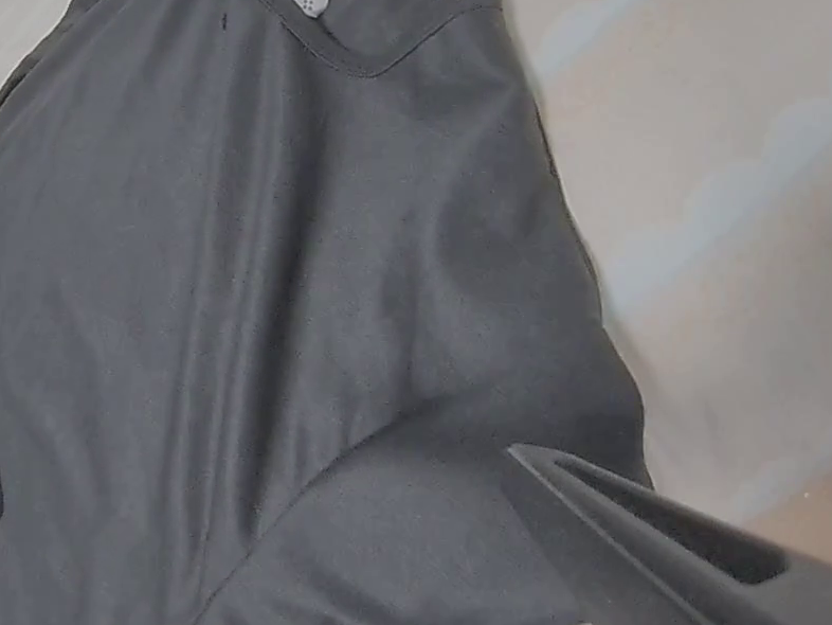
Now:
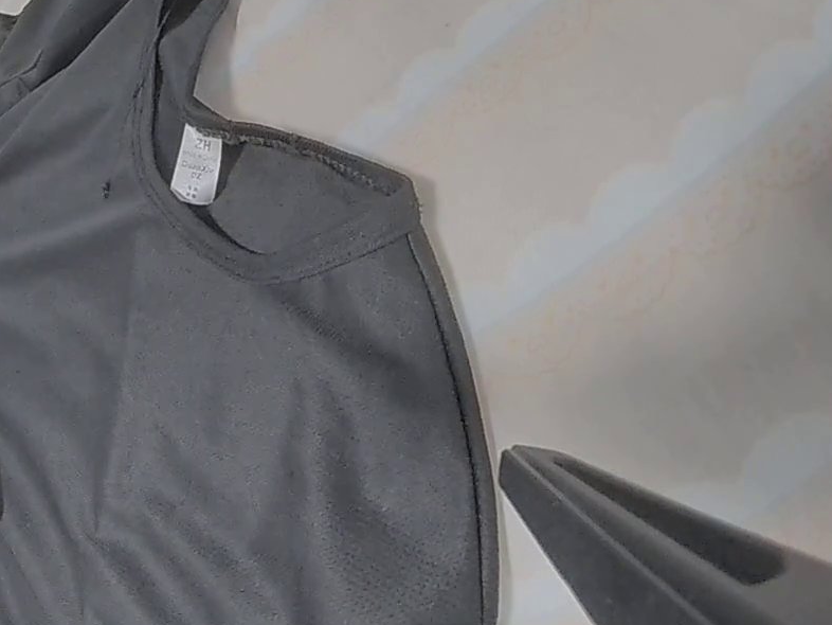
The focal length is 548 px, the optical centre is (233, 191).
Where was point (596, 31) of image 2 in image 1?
out of view
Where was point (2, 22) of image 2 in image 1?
out of view
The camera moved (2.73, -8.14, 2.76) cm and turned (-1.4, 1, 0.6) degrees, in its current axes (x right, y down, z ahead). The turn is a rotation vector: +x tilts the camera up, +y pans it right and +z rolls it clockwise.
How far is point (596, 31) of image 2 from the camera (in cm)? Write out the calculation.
Same point in image 1: out of view, so can't triangulate
Estimated depth: about 14.8 cm
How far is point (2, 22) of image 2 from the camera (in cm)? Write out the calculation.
Same point in image 1: out of view, so can't triangulate
Estimated depth: about 42.4 cm
